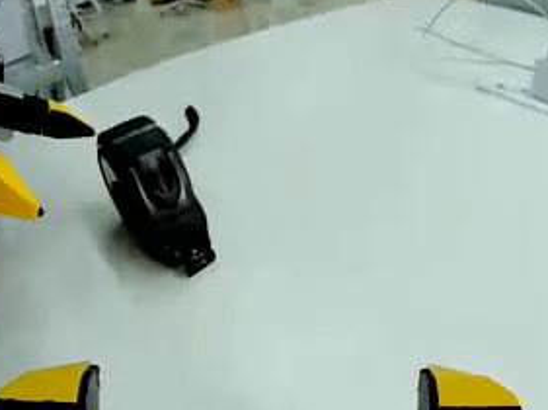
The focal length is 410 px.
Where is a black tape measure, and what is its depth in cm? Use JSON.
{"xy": [139, 157], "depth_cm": 24.8}
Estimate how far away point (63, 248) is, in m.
0.295
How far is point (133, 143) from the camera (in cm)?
25.6
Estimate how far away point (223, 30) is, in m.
3.344
